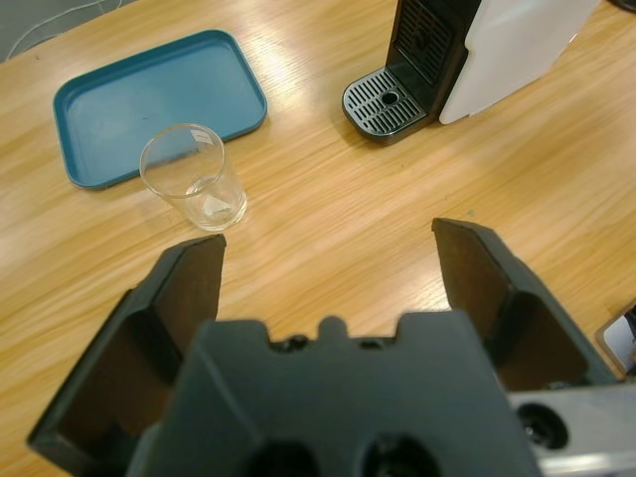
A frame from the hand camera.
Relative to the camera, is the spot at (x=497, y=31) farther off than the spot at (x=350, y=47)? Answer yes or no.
no
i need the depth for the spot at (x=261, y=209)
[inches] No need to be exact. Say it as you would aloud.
thirteen inches
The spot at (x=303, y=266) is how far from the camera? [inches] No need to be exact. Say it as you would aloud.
twelve inches
